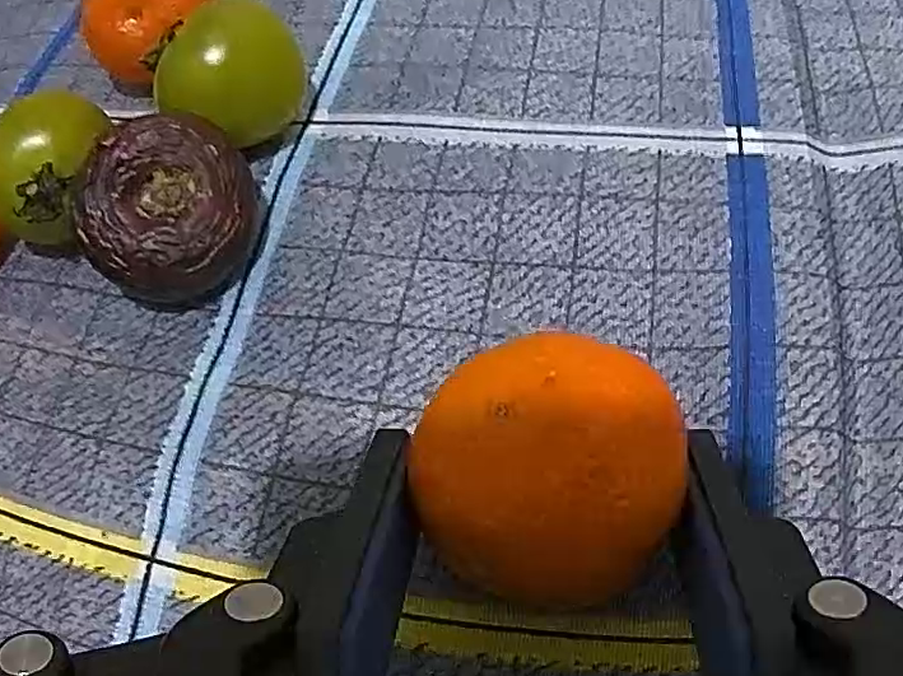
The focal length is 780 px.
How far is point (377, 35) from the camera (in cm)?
20.2
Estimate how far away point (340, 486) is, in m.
0.132
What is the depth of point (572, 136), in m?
0.178
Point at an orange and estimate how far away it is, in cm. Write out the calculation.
Position in the image: (549, 452)
Opposite edges: (422, 417), (676, 519)
Size in the image = sqrt((676 - 422)^2 + (519 - 417)^2) = 274 px
Physical size: about 3.6 cm
Distance = focal length * physical size / size in the image = 780 * 3.6 / 274 = 10.2 cm
